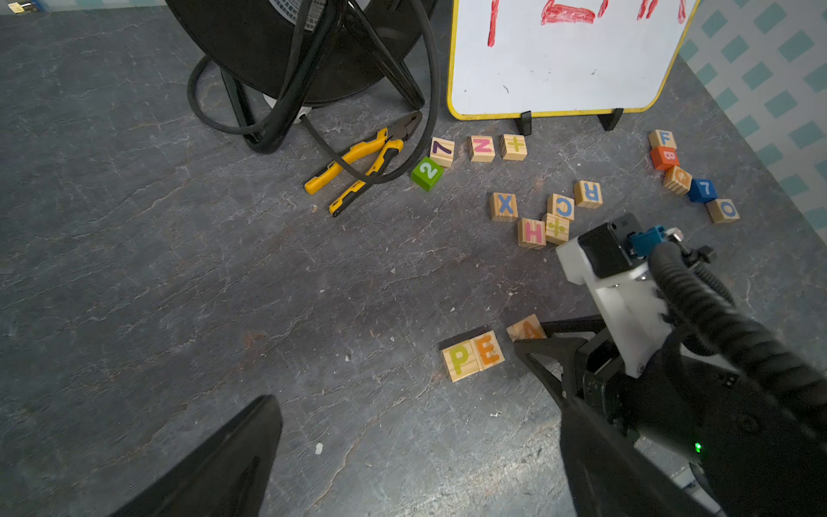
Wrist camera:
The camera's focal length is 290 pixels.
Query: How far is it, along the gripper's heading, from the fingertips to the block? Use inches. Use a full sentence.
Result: The gripper's remaining advance to be level with the block is 7.2 inches.
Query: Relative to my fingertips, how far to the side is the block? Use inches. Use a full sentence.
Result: I need to move sideways to line up with the block, and the move is 4.8 inches right.
